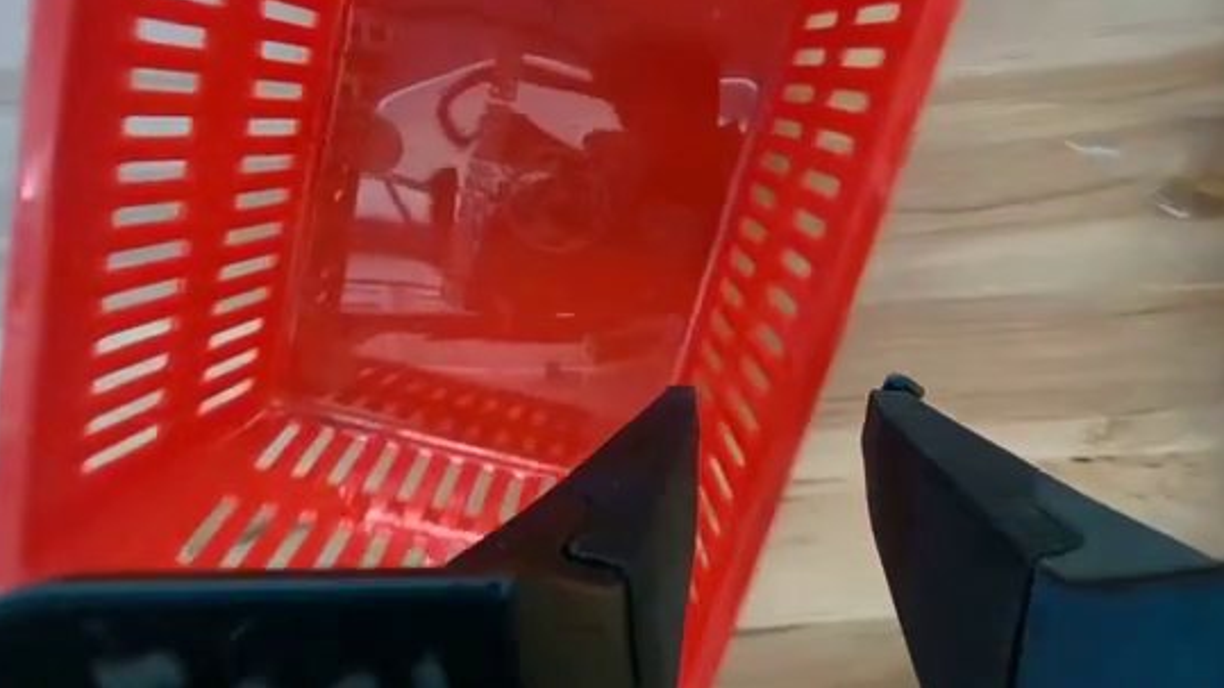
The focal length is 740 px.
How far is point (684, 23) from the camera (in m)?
0.154
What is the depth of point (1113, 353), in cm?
18.5
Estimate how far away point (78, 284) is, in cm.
10.8
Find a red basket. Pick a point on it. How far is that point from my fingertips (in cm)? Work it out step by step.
Where the fingertips would meet: at (783, 414), depth ≈ 10.9 cm
Red basket: at (466, 137), depth ≈ 15.5 cm
Forward = object depth - fingertip depth = 15.5 - 10.9 = 4.6 cm
Right of the fingertips ≈ -6.3 cm
Down from the fingertips ≈ -5.1 cm
Distance = sqrt(forward^2 + right^2 + down^2) = sqrt(4.6^2 + (-6.3)^2 + (-5.1)^2) = 9.3 cm
